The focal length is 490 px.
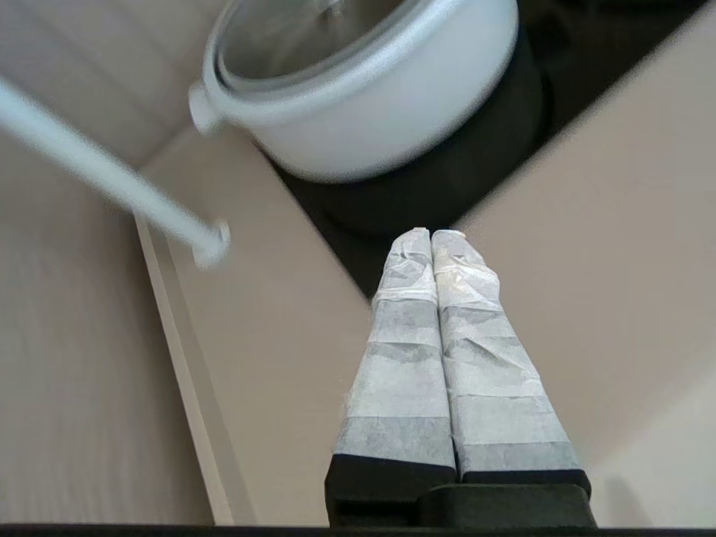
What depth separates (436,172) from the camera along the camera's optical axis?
1.503 feet

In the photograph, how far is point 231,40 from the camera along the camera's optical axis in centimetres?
57.6

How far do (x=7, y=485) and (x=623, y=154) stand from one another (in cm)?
50.6

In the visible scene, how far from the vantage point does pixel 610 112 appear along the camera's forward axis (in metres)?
0.393

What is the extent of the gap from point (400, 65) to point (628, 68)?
19.8 cm

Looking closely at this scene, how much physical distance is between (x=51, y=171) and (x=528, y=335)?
633 millimetres

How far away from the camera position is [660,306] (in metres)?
0.314

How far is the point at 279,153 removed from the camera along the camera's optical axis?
0.498m

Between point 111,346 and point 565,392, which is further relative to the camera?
point 111,346

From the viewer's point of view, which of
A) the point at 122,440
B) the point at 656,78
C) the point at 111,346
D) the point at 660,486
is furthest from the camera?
the point at 111,346

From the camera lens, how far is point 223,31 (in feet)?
1.863

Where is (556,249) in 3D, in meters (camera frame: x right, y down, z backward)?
(0.156, -0.015, -0.370)

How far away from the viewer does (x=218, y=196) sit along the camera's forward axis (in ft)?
2.097

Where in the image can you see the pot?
(390, 111)

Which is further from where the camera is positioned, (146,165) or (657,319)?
(146,165)

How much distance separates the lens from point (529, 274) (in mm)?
372

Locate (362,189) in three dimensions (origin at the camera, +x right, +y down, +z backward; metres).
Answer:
(0.006, -0.080, -0.498)

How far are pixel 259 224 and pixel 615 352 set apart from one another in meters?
0.396
